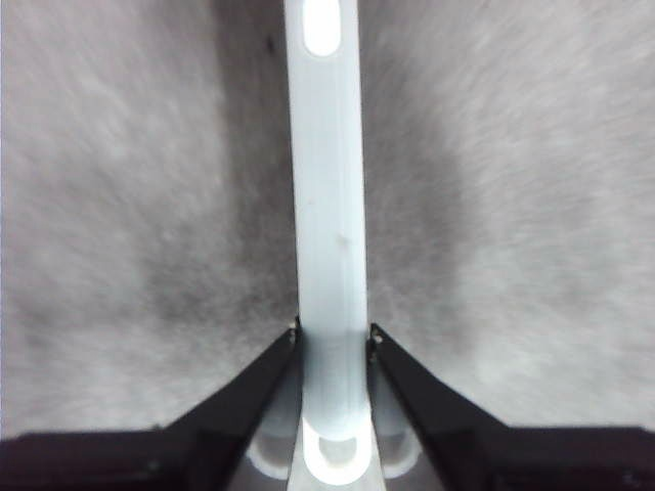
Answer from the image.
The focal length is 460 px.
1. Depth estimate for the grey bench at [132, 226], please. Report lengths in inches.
The grey bench at [132, 226] sits about 5.6 in away.
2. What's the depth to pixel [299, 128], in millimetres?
Roughly 113 mm.
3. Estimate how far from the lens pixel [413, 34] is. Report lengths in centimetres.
I'd estimate 14.3 cm.
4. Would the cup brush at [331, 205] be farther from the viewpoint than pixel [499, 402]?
No
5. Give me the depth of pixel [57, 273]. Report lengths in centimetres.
Looks like 14.1 cm.
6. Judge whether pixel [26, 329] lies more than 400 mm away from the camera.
No
